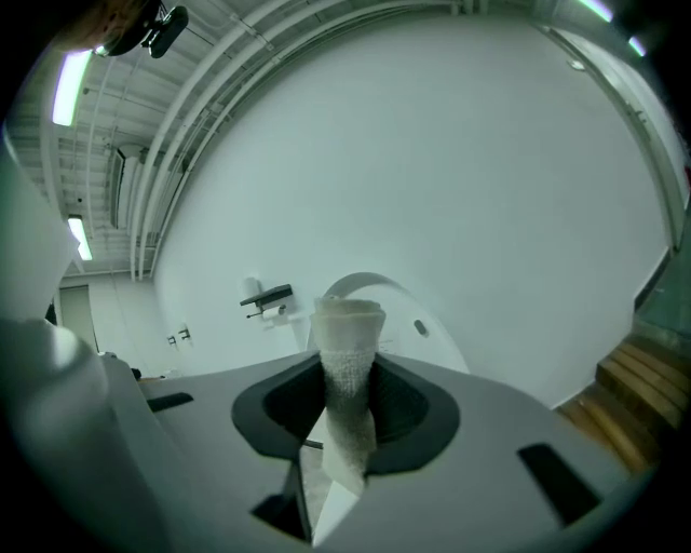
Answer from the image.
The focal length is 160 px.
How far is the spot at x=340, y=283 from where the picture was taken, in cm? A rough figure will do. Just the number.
45
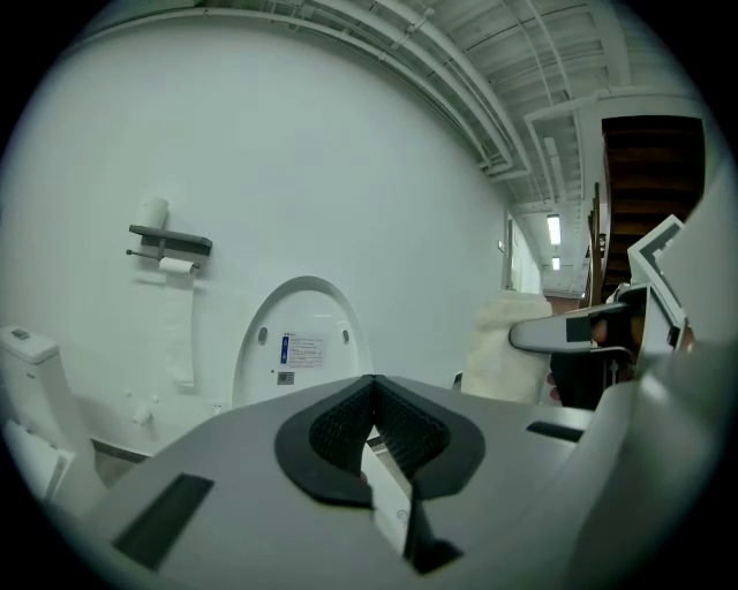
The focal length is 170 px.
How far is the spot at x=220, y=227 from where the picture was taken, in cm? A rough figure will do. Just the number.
47
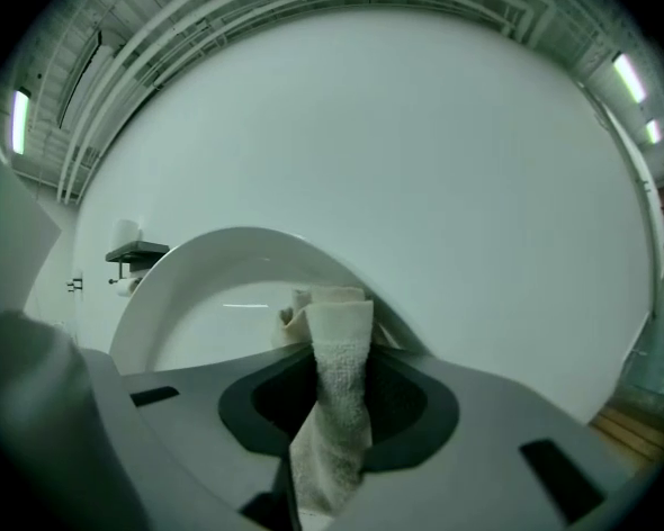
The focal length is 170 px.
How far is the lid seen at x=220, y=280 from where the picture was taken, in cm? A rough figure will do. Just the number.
14
